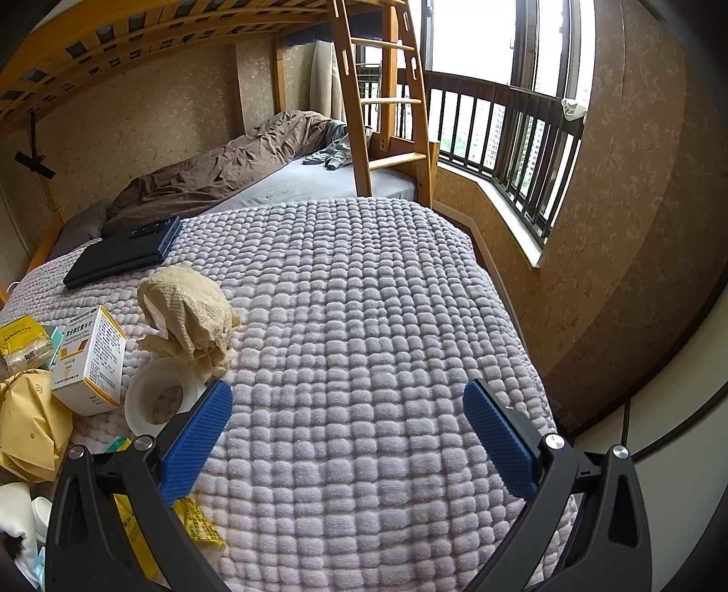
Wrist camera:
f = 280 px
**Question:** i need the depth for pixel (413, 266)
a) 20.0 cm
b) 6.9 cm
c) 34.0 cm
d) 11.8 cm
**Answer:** a

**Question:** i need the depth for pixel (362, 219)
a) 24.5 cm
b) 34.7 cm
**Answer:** a

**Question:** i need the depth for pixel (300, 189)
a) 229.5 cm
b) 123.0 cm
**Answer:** b

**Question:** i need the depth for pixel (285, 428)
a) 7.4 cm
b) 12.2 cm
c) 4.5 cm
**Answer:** b

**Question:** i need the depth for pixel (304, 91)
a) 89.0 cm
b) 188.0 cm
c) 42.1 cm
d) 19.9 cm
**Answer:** b

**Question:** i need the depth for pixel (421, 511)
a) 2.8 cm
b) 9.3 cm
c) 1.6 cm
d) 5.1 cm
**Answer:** b

